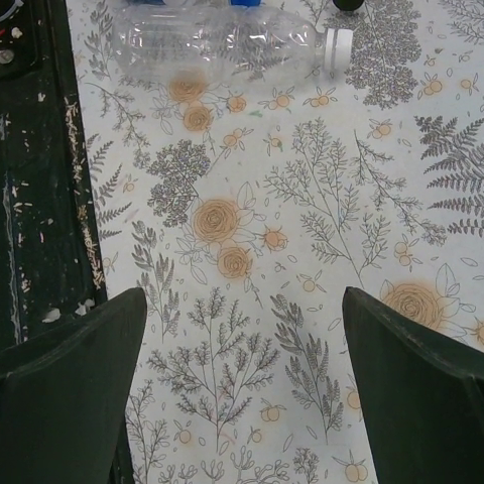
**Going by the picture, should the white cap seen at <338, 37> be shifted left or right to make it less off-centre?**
left

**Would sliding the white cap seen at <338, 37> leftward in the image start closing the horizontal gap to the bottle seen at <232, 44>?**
yes

